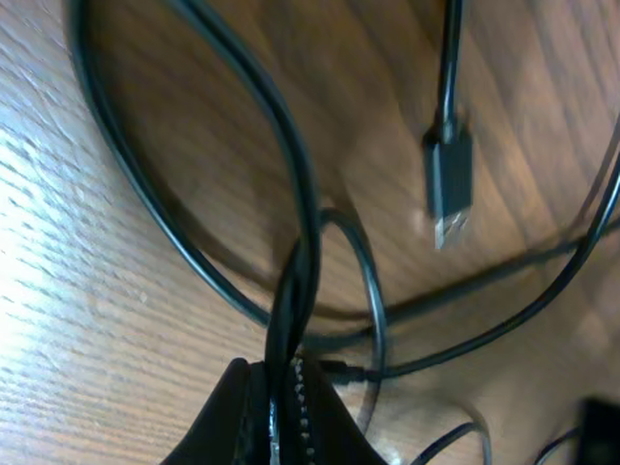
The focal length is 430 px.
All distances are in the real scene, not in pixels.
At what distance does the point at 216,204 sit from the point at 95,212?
1.22 inches

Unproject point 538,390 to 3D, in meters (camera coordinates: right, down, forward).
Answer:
(0.133, 0.093, 0.260)

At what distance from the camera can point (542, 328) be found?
0.222 meters

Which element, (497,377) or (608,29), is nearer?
(608,29)

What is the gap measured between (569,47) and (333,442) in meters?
0.141

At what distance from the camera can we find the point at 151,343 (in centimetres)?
12.8

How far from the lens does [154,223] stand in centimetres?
11.0

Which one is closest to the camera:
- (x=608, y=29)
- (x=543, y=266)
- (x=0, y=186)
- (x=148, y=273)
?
(x=0, y=186)

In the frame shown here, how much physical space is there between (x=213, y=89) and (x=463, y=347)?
162 millimetres

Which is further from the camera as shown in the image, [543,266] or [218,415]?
[543,266]

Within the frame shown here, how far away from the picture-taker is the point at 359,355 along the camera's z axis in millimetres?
173

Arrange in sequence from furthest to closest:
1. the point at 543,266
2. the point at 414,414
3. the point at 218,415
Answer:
1. the point at 414,414
2. the point at 543,266
3. the point at 218,415

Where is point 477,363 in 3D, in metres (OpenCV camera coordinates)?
(0.081, 0.064, 0.214)

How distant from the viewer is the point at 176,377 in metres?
0.139

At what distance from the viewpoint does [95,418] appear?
13.3 centimetres

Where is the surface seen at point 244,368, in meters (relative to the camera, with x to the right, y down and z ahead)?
(-0.014, 0.028, 0.086)

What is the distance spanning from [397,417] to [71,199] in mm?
179

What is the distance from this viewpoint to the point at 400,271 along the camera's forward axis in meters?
0.158

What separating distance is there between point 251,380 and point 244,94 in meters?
0.066

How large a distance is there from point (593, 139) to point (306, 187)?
117mm

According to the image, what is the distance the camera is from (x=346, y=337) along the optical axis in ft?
0.538

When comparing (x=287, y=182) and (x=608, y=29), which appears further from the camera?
(x=608, y=29)

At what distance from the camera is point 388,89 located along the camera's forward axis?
11.9 cm
